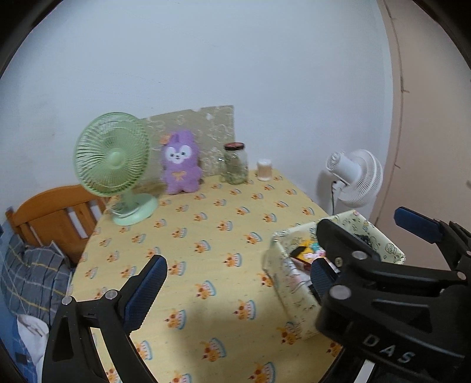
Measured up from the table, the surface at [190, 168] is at 8 cm.
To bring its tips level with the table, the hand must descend 19 cm.
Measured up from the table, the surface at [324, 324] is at 22 cm.
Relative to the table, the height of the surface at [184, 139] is 18 cm.
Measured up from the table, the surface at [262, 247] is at 0 cm.
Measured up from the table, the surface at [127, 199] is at 5 cm.
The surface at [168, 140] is 18 cm above the table.
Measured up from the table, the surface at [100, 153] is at 23 cm.
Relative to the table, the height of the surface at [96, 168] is 20 cm.
